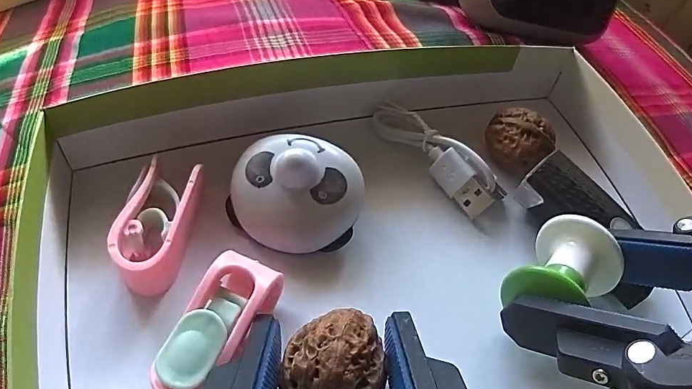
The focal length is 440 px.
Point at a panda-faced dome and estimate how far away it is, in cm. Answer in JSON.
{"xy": [294, 191], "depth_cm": 14.0}
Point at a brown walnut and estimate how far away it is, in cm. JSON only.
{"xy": [335, 364], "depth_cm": 9.8}
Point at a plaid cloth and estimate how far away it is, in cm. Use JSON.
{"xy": [223, 13], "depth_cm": 24.2}
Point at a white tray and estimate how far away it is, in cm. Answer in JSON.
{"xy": [402, 273], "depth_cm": 14.7}
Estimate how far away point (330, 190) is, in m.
0.142
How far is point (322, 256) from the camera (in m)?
0.148
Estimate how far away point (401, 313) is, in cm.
11.6
